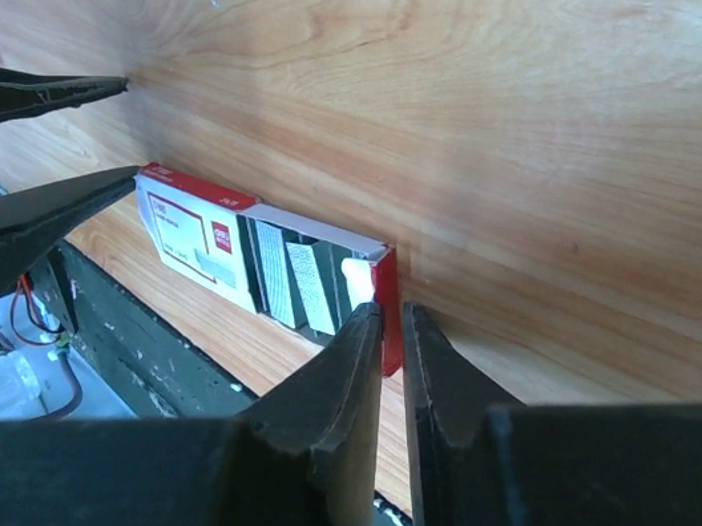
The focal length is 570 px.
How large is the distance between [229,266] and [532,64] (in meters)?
0.125

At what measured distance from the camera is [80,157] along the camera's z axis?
297 mm

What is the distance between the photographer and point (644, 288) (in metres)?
0.100

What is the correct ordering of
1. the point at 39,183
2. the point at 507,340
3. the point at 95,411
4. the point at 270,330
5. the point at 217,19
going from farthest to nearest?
1. the point at 95,411
2. the point at 39,183
3. the point at 270,330
4. the point at 217,19
5. the point at 507,340

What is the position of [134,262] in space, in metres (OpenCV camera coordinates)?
(-0.110, -0.001, 0.302)

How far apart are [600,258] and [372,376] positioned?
4.9cm

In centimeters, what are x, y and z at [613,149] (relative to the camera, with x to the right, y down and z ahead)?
(4.5, -1.9, 9.3)

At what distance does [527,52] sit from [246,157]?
10.5 cm

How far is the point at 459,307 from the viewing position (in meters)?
0.137

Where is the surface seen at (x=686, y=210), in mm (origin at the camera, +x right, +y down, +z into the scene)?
(55, -9, 88)

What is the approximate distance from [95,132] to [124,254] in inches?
2.71

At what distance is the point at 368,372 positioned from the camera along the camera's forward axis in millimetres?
110

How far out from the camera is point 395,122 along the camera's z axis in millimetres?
128

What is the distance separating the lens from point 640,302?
10.1 cm

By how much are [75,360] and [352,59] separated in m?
0.457

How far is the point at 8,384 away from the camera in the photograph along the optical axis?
74.0cm

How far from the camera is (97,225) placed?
12.69 inches

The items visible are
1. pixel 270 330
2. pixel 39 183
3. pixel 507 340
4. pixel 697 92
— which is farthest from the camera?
pixel 39 183

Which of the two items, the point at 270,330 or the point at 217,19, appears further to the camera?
the point at 270,330

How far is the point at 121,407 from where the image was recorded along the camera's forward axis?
0.446 meters

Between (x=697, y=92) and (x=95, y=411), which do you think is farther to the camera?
(x=95, y=411)

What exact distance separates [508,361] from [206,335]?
0.565 feet

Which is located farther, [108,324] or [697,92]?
[108,324]
